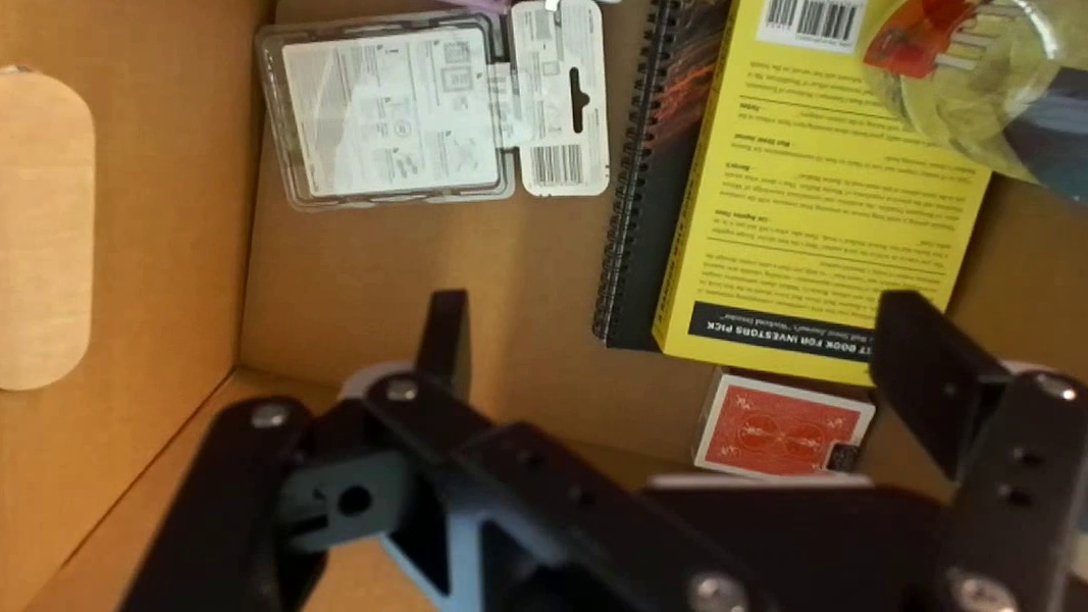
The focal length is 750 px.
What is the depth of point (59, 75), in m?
0.235
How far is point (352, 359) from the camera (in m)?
0.460
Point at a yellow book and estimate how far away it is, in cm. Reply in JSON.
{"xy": [829, 207], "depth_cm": 37.4}
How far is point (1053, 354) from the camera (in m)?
0.311
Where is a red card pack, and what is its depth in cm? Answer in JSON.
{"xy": [783, 431], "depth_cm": 44.4}
